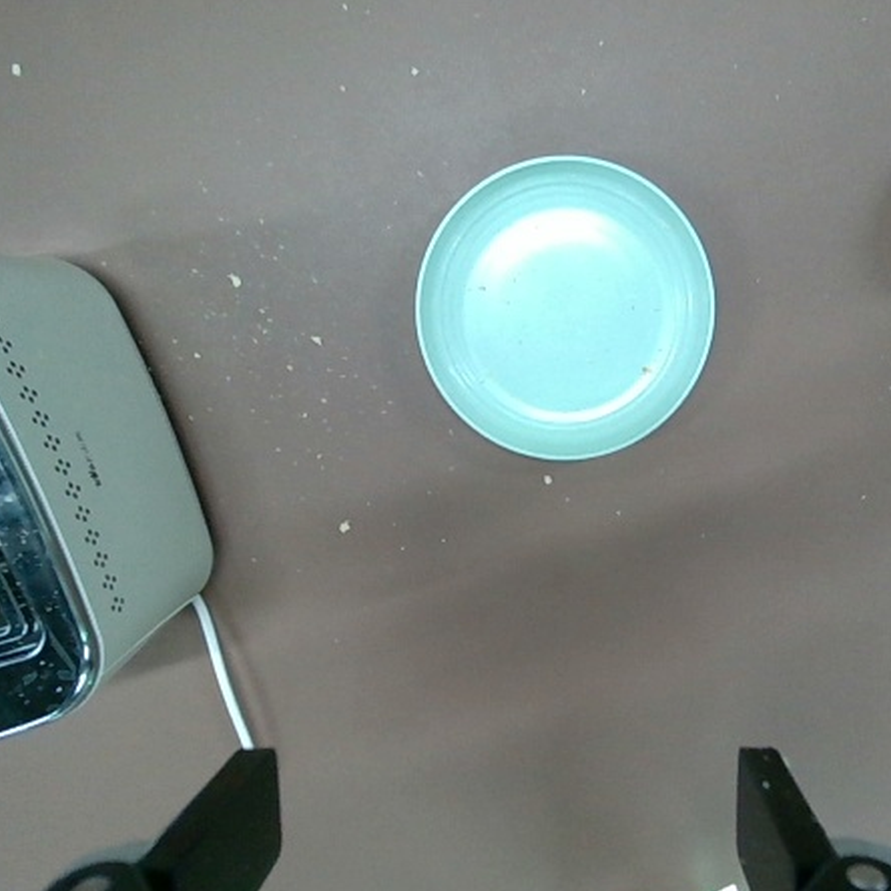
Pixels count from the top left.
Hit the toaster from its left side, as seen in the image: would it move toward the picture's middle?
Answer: yes
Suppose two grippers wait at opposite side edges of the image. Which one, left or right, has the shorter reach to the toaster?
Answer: left
